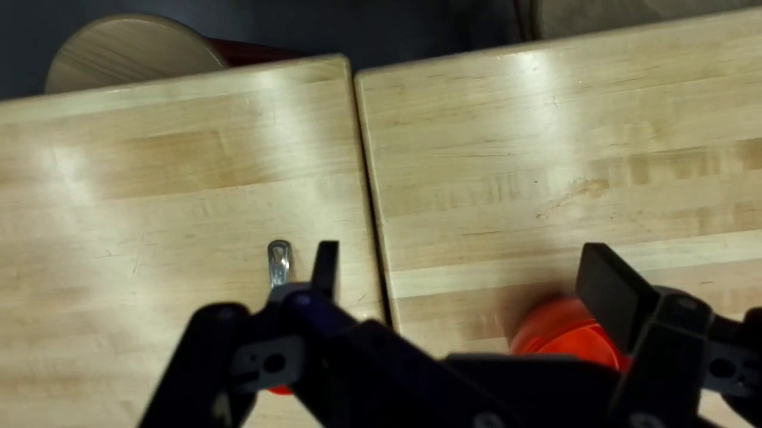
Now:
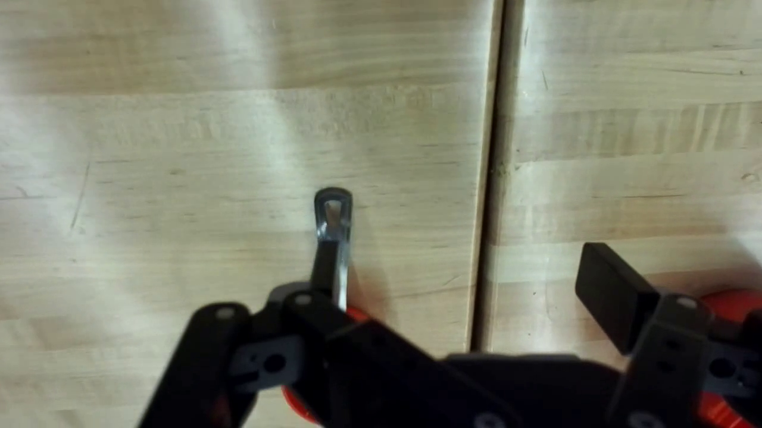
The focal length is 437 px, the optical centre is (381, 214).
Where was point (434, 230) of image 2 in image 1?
[344, 263]
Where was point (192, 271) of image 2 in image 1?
[200, 297]
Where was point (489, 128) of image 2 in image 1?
[365, 198]
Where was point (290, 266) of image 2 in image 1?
[258, 291]
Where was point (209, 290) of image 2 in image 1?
hidden
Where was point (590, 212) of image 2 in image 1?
[441, 246]
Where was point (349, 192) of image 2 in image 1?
[288, 242]
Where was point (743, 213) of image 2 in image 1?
[547, 240]
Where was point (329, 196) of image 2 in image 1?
[276, 245]
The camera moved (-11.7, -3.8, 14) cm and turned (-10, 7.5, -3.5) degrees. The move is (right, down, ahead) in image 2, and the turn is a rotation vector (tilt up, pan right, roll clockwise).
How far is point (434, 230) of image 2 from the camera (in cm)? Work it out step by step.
In image 1: (344, 263)
Lens distortion: small
With the camera's turn undone = (344, 263) rotated by (10, -7.5, 3.5) degrees = (285, 182)
Disparity in x = 285 - 434 = -149 px
Pixels from centre = 285 - 381 = -96 px
Depth = (focal length · move right - pixels from centre · move ahead) / disparity = (437 · (-11.7) - (-96) · 14) / (-149) = (-5112.9 - (-1344)) / (-149) = -3768.9 / (-149) = 25.3 cm
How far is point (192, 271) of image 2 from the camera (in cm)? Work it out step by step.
In image 1: (200, 297)
Lens distortion: small
With the camera's turn undone = (200, 297) rotated by (10, -7.5, 3.5) degrees = (130, 209)
Disparity in x = 130 - 192 = -62 px
Pixels from centre = 130 - 381 = -251 px
Depth = (focal length · move right - pixels from centre · move ahead) / disparity = (437 · (-11.7) - (-251) · 14) / (-62) = (-5112.9 - (-3514)) / (-62) = -1598.9 / (-62) = 25.8 cm
